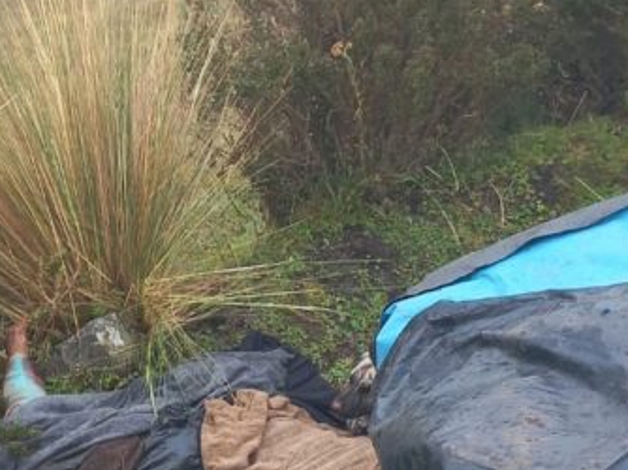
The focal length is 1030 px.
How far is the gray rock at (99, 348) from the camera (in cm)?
320.5
